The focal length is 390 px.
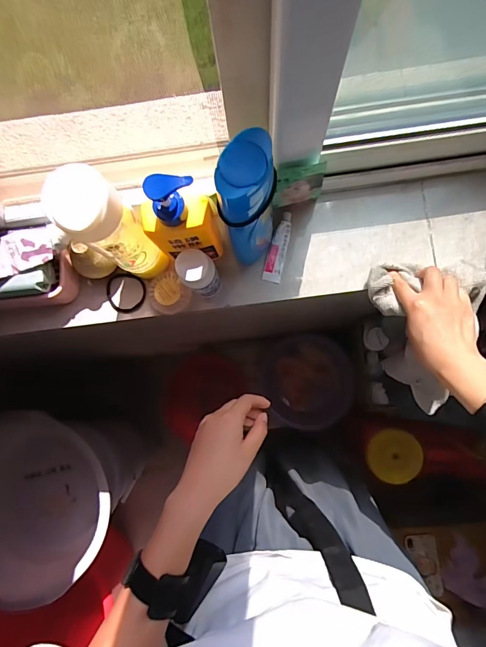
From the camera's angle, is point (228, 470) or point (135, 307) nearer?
point (228, 470)

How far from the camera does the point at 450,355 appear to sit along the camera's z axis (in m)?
0.405

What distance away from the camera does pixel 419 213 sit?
51.3 centimetres

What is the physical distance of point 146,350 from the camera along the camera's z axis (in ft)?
3.860

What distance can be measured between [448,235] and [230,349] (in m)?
0.722

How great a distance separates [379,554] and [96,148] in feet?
2.257

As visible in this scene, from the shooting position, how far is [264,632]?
27.8 centimetres

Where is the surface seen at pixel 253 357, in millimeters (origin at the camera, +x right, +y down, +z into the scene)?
(31, 97, 1113)

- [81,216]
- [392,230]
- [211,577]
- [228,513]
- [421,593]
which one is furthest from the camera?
[228,513]

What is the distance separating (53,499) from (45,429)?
0.572 feet

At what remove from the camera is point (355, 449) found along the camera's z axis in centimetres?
102.6

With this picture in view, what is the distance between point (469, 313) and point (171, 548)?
388 millimetres

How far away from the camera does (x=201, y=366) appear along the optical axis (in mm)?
1168

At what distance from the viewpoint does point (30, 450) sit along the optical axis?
3.223 ft

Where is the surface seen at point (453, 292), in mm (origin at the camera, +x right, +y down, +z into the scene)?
(238, -35, 443)

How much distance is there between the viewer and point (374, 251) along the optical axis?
0.511 metres

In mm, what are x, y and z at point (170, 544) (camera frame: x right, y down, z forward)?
(-65, 198, 350)

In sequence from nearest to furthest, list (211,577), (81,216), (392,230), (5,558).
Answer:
(81,216)
(211,577)
(392,230)
(5,558)

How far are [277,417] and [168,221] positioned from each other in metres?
0.822

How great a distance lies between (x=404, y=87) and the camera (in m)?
0.530

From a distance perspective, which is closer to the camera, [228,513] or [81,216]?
[81,216]

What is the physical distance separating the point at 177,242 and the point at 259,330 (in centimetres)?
69.7
